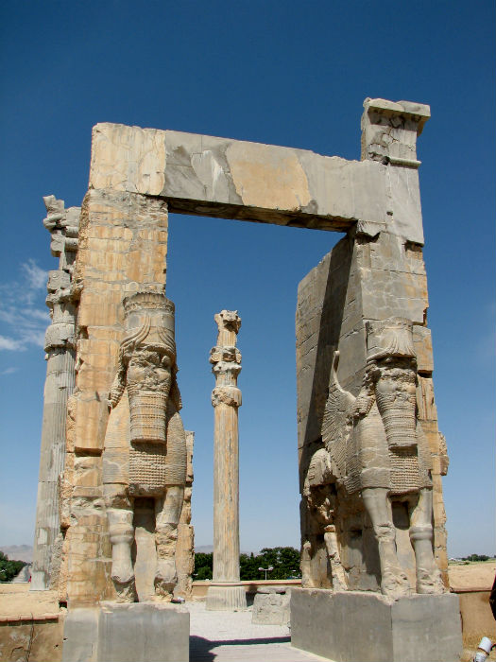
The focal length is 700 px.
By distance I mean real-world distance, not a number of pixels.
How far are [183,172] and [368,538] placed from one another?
4.18m

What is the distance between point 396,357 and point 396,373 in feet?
0.50

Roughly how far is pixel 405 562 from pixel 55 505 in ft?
31.9

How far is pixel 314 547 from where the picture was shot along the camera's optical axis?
8211 mm

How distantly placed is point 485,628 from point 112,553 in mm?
3993

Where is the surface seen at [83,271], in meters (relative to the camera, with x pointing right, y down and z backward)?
(-1.63, -0.58, -6.90)

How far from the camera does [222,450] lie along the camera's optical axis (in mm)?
15805

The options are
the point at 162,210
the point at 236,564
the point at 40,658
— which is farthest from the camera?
the point at 236,564

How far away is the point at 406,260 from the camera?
7.90m

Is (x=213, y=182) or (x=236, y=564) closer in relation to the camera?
(x=213, y=182)

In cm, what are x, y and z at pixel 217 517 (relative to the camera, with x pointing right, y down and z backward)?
(-67, 413, -1544)

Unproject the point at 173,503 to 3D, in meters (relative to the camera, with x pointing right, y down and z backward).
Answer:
(-0.66, 1.52, -6.17)

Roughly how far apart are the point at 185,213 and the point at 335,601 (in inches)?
171

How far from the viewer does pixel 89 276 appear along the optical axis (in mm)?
6871

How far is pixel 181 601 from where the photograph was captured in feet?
21.7

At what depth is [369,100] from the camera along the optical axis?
820cm

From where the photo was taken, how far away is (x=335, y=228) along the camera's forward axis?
8.04 meters

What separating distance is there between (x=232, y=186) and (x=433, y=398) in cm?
315

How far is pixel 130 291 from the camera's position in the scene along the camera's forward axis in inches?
273

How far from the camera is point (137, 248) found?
23.3ft

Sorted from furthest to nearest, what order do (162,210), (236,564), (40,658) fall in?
(236,564), (162,210), (40,658)

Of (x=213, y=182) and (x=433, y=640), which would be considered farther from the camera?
(x=213, y=182)
